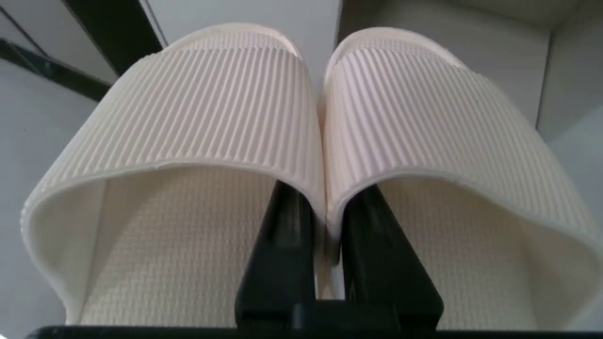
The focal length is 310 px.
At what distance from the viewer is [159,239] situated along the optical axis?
146mm

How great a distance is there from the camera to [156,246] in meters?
0.144

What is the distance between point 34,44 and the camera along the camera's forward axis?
537 mm

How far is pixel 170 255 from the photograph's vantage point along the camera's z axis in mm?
143

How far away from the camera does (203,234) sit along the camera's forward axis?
5.79 inches

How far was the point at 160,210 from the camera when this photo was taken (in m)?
0.152

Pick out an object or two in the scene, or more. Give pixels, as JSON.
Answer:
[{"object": "white slippers", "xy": [218, 104]}]
